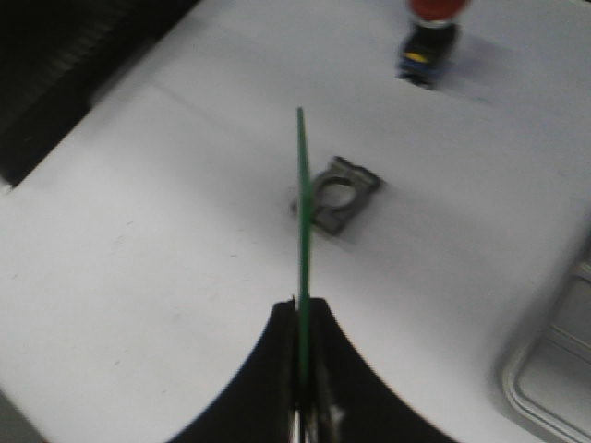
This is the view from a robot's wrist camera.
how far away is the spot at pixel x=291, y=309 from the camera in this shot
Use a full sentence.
The range from the camera to the spot at pixel x=291, y=309 is 10.7 cm.
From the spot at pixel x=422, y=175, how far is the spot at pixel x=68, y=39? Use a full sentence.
The straight-line distance between the spot at pixel x=422, y=175 and the spot at pixel x=68, y=39 is 32.4 cm.
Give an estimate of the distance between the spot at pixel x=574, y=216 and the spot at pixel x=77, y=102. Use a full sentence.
The distance of the spot at pixel x=574, y=216 from the spot at pixel x=77, y=102 is about 39.4 cm.
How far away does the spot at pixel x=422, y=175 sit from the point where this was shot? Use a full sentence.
The distance between the lens and the spot at pixel x=422, y=175 is 32.4 cm.
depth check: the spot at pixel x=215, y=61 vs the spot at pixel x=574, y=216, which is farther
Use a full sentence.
Given the spot at pixel x=215, y=61 and the spot at pixel x=574, y=216, the farther one from the lens is the spot at pixel x=215, y=61.
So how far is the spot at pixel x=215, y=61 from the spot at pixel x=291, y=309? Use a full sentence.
Measured in 3D, the distance from the spot at pixel x=215, y=61 to the spot at pixel x=291, y=309 is 34.3 cm.
